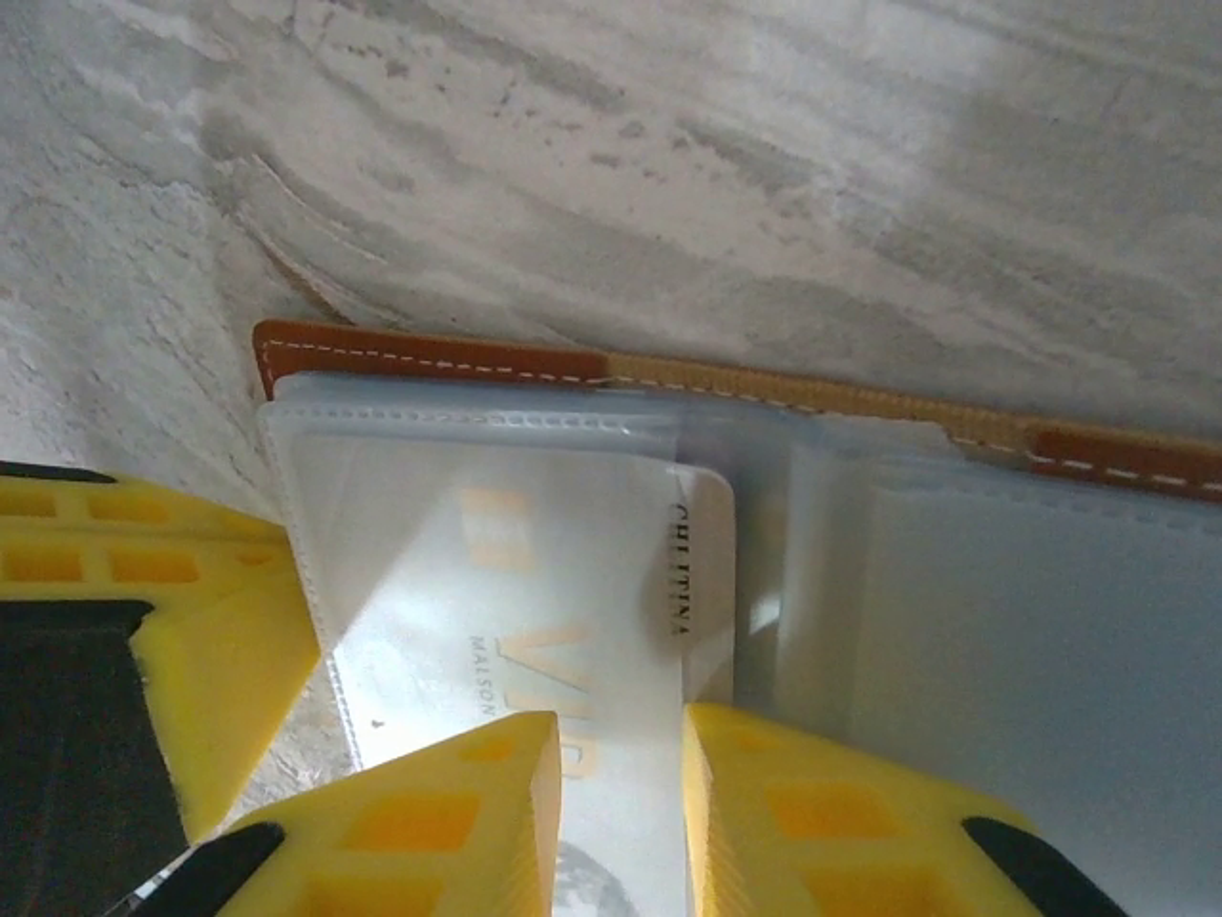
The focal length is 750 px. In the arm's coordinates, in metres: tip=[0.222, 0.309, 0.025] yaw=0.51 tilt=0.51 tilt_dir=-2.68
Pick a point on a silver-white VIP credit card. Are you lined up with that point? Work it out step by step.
Silver-white VIP credit card: pixel (489, 581)
Going straight down, the gripper lands at: (657, 693)
Error right in the image ≈ -0.025 m
Error up in the image ≈ 0.012 m
Image right, in the arm's axes = (cos(yaw), sin(yaw)) = (cos(0.51), sin(0.51)) = (0.873, 0.488)
Image up, in the arm's axes = (-sin(yaw), cos(yaw)) = (-0.488, 0.873)
Move = error right * image right + error up * image up = -0.025 * (0.873, 0.488) + 0.012 * (-0.488, 0.873) = (-0.028, -0.002) m
Goal = tip + move = (0.222, 0.309) + (-0.028, -0.002) = (0.194, 0.307) m
Distance to move = sqrt((-0.028)^2 + (-0.002)^2) = 0.028 m
Lined up (within 0.02 m)? 0.028 >= 0.02, so no
